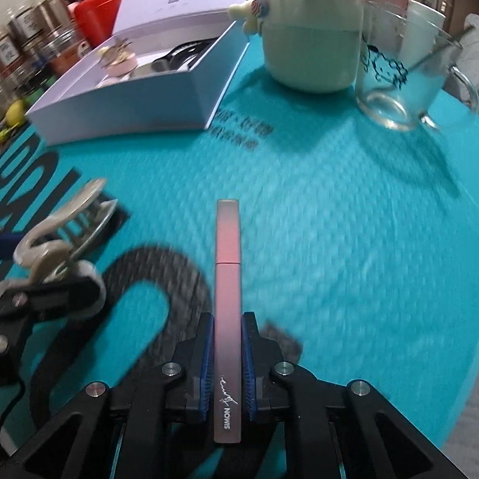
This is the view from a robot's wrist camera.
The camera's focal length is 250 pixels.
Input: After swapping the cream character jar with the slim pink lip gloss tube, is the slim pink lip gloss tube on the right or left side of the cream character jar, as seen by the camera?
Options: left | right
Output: right
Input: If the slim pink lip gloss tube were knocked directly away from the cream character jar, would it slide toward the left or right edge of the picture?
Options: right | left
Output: left
